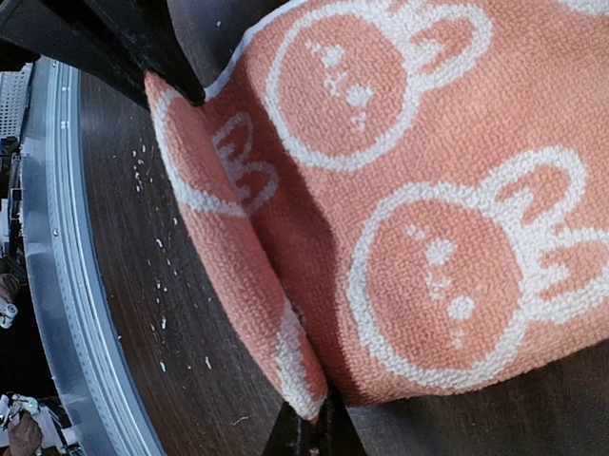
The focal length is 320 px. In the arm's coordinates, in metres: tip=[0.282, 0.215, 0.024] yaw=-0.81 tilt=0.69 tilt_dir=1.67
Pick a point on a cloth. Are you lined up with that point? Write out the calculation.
Cloth: at (387, 171)
Spot straight below the gripper: (336, 380)
Error right in the picture ≈ 0.022 m
Error up in the picture ≈ 0.068 m
Picture right, in the arm's axes = (cos(yaw), sin(yaw)) = (cos(-0.81), sin(-0.81)) = (0.689, -0.724)
Picture up, in the arm's axes = (-sin(yaw), cos(yaw)) = (0.724, 0.689)
Move = error right × picture right + error up × picture up = 0.022 × (0.689, -0.724) + 0.068 × (0.724, 0.689) = (0.064, 0.031) m
Target = tip + move = (0.282, 0.215) + (0.064, 0.031) = (0.346, 0.246) m
Distance to move = √(0.064² + 0.031²) = 0.071 m
Lined up (within 0.02 m)? 0.071 ≥ 0.02, so no
